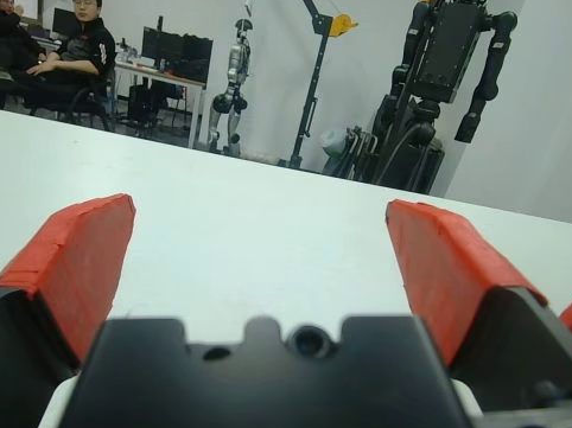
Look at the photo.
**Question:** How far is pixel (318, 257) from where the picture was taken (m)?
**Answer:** 0.35 metres.

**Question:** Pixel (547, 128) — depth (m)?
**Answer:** 2.71 metres.

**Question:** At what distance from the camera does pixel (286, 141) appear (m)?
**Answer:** 3.36 metres.

